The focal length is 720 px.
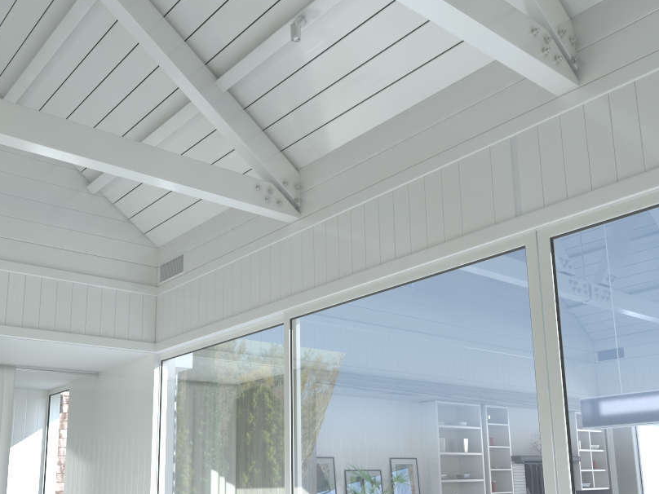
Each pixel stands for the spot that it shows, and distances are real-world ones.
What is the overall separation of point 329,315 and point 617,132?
7.43 feet

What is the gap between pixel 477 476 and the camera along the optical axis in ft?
12.3

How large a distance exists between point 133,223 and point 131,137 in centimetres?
117

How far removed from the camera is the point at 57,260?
6.51 metres

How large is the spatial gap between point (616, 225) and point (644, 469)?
45.2 inches

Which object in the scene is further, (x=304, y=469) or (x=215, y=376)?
(x=215, y=376)

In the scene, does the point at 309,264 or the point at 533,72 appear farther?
the point at 309,264

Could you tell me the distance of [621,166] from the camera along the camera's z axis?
11.4ft

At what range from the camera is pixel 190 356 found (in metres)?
6.48

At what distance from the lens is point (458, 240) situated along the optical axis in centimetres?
415

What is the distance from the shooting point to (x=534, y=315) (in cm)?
367

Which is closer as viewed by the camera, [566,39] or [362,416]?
[566,39]

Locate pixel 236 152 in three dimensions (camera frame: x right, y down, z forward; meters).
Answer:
(-0.72, -0.73, 5.74)

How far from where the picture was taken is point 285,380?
5.20 metres

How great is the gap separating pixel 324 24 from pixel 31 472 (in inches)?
271

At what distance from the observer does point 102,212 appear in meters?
6.93

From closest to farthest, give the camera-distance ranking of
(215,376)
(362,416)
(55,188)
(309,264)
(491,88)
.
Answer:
(491,88), (362,416), (309,264), (215,376), (55,188)

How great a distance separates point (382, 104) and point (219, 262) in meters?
2.18

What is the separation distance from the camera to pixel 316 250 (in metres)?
5.20

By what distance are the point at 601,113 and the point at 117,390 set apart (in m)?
5.58

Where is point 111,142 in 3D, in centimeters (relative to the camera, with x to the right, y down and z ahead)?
(-134, -64, 457)

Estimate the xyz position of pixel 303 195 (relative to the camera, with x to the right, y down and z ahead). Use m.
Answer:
(-0.19, -0.38, 5.44)

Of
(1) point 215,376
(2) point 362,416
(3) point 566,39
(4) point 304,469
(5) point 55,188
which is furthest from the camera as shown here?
(5) point 55,188
